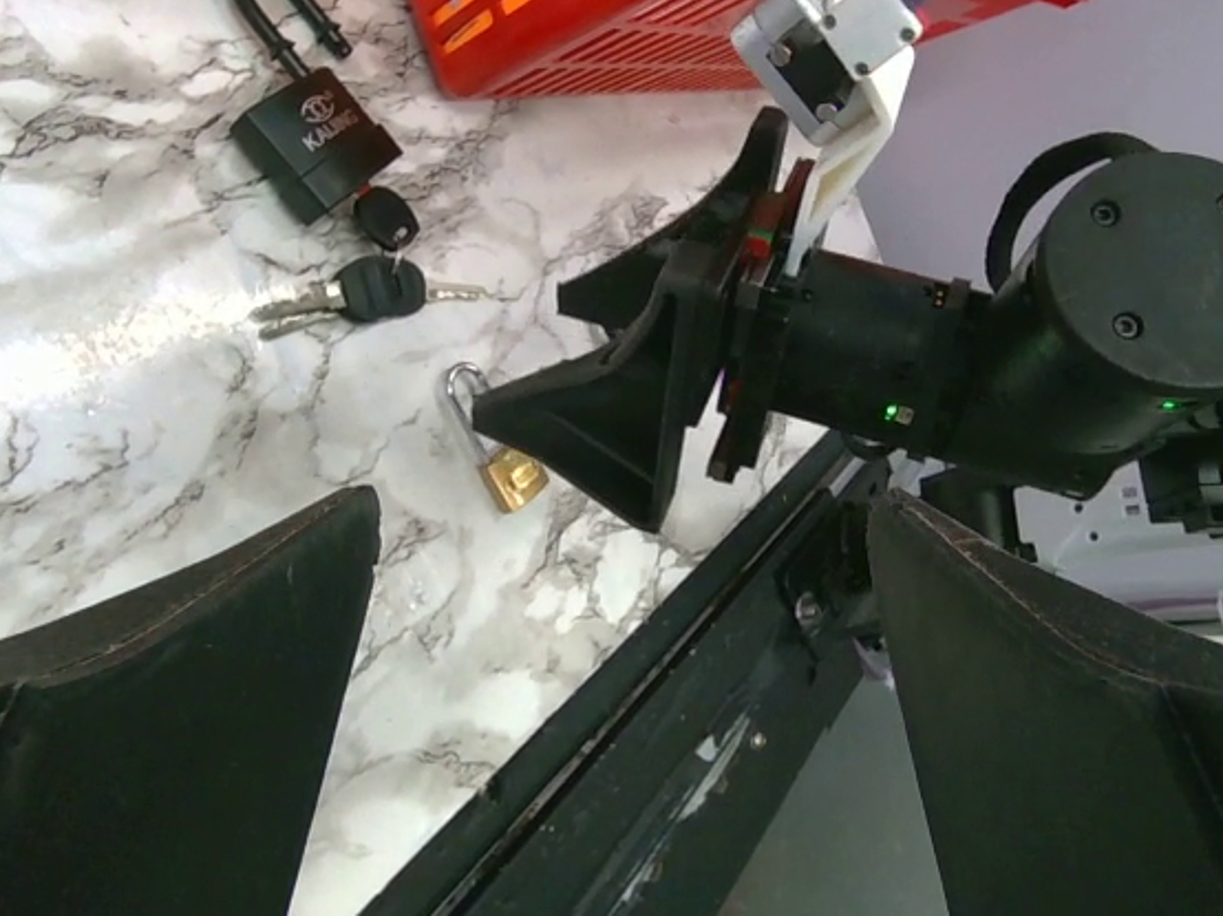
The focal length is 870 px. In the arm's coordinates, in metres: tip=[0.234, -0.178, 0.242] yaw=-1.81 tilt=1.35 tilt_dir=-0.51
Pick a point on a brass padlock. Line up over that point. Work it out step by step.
Brass padlock: pixel (515, 475)
Going straight down, the gripper lands at: (135, 605)
Offset right in the image ≈ 0.149 m
Offset up in the image ≈ 0.072 m
Image right, in the arm's axes = (cos(yaw), sin(yaw)) = (cos(-1.81), sin(-1.81)) = (-0.237, -0.972)
Image up, in the arm's axes = (-sin(yaw), cos(yaw)) = (0.972, -0.237)
Move = offset right · image right + offset up · image up = 0.149 · (-0.237, -0.972) + 0.072 · (0.972, -0.237) = (0.035, -0.162) m
Goal = tip + move = (0.234, -0.178) + (0.035, -0.162) = (0.269, -0.340) m
Length of the move = √(0.035² + (-0.162)²) = 0.166 m
Lined up before moving (within 0.02 m)? 0.166 ≥ 0.02, so no
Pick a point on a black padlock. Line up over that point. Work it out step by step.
Black padlock: pixel (310, 137)
Going straight down, the gripper lands at: (135, 605)
Offset right in the image ≈ 0.020 m
Offset up in the image ≈ 0.184 m
Image right, in the arm's axes = (cos(yaw), sin(yaw)) = (cos(-1.81), sin(-1.81)) = (-0.237, -0.972)
Image up, in the arm's axes = (-sin(yaw), cos(yaw)) = (0.972, -0.237)
Move = offset right · image right + offset up · image up = 0.020 · (-0.237, -0.972) + 0.184 · (0.972, -0.237) = (0.174, -0.063) m
Goal = tip + move = (0.234, -0.178) + (0.174, -0.063) = (0.408, -0.241) m
Length of the move = √(0.174² + (-0.063)²) = 0.185 m
Lined up before moving (within 0.02 m)? 0.185 ≥ 0.02, so no
